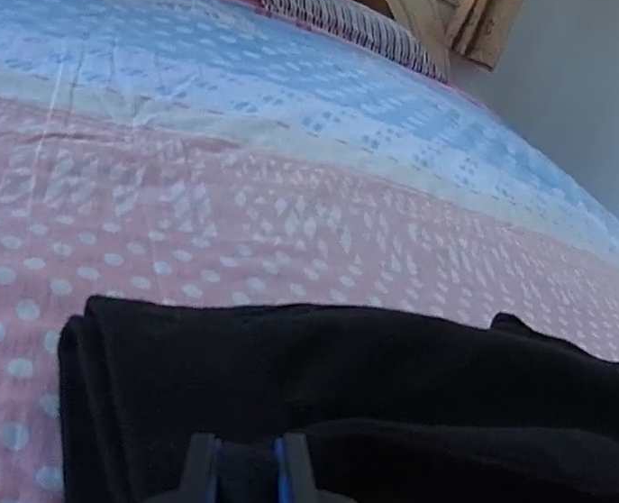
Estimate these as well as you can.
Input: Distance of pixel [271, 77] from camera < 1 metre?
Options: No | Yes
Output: Yes
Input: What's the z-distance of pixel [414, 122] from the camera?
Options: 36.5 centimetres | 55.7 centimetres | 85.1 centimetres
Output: 85.1 centimetres
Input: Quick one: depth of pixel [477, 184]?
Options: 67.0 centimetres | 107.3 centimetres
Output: 67.0 centimetres
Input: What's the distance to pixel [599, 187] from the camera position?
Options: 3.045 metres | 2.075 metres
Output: 2.075 metres
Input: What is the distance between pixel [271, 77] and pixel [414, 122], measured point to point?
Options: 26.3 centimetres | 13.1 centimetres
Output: 26.3 centimetres
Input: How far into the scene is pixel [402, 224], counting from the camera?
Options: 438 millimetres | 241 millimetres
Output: 438 millimetres
